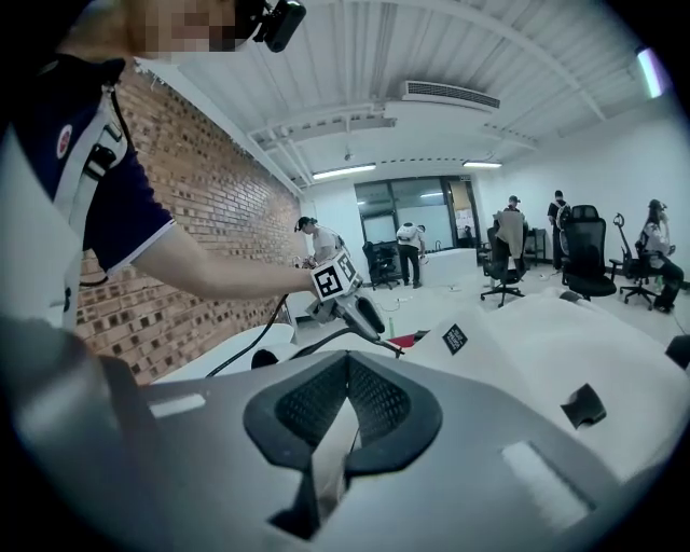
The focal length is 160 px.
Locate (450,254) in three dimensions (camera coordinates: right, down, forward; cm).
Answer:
(214.2, -33.8, 312.6)

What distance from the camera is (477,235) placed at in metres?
3.957

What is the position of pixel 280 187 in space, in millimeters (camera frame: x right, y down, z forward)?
(-1221, -1501, 2599)

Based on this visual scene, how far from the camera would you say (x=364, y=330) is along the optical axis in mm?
311

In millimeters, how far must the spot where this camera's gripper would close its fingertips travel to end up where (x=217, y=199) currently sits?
1631

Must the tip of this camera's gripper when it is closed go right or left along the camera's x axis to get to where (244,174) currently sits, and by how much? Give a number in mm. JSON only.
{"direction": "left", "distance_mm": 1190}

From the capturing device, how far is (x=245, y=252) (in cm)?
146.3

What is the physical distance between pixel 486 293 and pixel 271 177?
3682mm

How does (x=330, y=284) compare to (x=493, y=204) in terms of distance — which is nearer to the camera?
(x=330, y=284)

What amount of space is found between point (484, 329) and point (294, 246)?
306.7cm

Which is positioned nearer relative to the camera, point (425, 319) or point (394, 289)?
point (425, 319)

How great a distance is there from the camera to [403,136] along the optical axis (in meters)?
2.348

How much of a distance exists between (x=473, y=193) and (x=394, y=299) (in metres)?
4.029

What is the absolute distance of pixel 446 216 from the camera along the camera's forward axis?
3933mm

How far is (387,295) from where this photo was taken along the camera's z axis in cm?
305.0

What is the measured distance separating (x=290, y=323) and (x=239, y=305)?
1.021 metres

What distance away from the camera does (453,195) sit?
3.841 meters

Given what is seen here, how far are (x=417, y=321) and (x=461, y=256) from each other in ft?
7.218

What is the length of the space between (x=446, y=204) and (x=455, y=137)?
74.34 inches

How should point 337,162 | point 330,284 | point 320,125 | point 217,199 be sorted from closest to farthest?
point 330,284
point 217,199
point 320,125
point 337,162

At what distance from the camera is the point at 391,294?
3083mm

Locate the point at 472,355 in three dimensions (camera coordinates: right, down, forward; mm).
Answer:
(142, 97, 148)

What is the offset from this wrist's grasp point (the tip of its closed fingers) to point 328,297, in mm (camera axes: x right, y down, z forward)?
(-33, -3, 199)

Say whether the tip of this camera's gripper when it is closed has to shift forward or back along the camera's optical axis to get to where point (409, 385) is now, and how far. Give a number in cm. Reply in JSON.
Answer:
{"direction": "back", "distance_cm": 3.5}

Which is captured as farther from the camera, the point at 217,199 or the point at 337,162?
the point at 337,162

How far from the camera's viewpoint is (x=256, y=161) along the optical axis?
5.794 feet

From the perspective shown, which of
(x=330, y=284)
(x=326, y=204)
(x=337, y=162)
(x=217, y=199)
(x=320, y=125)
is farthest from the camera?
(x=326, y=204)
